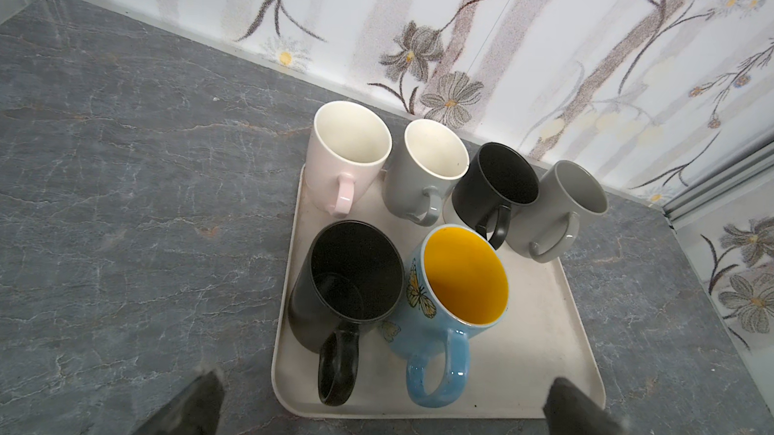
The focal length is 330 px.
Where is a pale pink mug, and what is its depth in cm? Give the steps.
Location: (350, 138)
Edges: (312, 201), (367, 108)
Apparent size = sqrt((367 - 312)**2 + (201 - 108)**2) = 108 px
Physical size ~ 11.0 cm
Depth = focal length * physical size / apparent size = 330 * 11.0 / 108 = 33.6 cm
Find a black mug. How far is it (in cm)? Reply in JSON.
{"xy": [324, 325], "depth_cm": 24.2}
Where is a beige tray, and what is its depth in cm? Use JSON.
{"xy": [536, 347], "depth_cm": 38.3}
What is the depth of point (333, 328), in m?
0.239
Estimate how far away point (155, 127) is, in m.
0.360
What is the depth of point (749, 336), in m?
0.583
